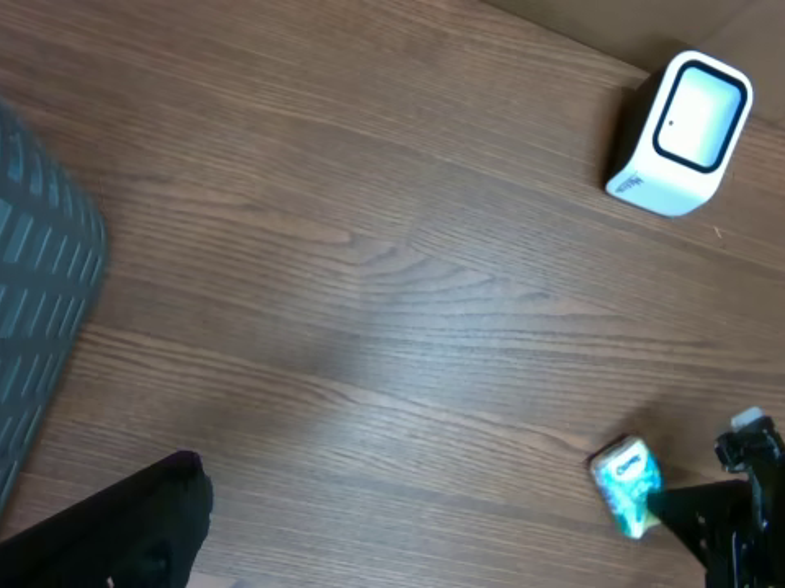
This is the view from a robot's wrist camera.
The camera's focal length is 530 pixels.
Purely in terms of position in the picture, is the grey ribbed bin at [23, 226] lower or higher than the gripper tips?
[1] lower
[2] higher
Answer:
2
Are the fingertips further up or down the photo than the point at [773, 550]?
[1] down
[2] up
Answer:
2
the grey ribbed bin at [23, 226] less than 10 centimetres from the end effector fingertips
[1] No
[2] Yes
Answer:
1
